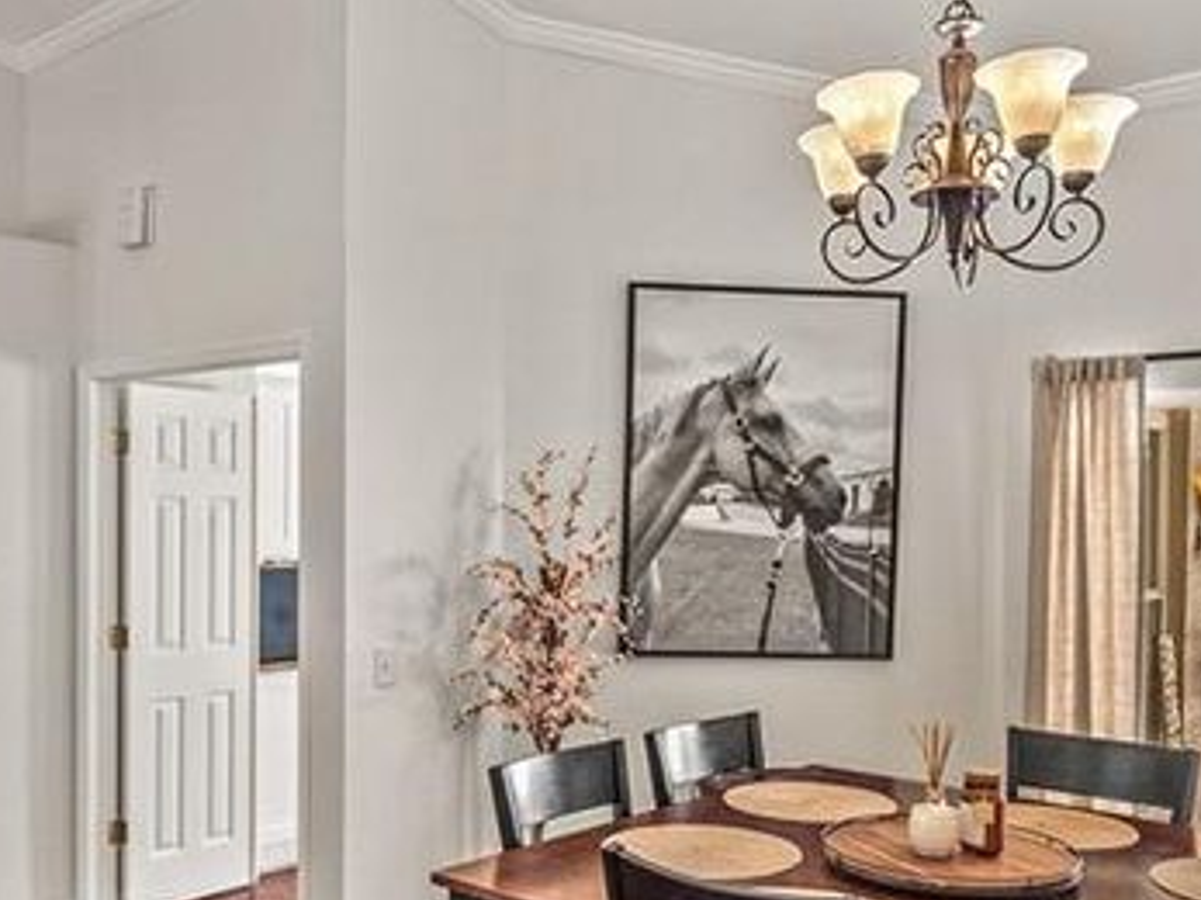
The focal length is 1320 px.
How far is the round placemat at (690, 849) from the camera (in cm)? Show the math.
Edge pixels: (601, 844), (801, 866)
Real span ≈ 37.9 cm
Apparent span = sqrt((801 - 601)^2 + (866 - 844)^2) = 201 px
Depth = focal length * real span / apparent span = 1320 * 37.9 / 201 = 248.9 cm
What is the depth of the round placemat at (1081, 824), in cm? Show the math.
Edge pixels: (1007, 813), (1138, 844)
Real span ≈ 27.6 cm
Apparent span = sqrt((1138 - 1007)^2 + (844 - 813)^2) = 135 px
Depth = focal length * real span / apparent span = 1320 * 27.6 / 135 = 269.9 cm
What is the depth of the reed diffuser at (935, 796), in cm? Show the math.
Edge pixels: (936, 718), (936, 859)
Real span ≈ 25.7 cm
Apparent span = 859 - 718 = 141 px
Depth = focal length * real span / apparent span = 1320 * 25.7 / 141 = 240.6 cm
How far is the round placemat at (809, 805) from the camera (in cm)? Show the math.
Edge pixels: (720, 795), (898, 805)
Real span ≈ 39.2 cm
Apparent span = sqrt((898 - 720)^2 + (805 - 795)^2) = 178 px
Depth = focal length * real span / apparent span = 1320 * 39.2 / 178 = 290.7 cm
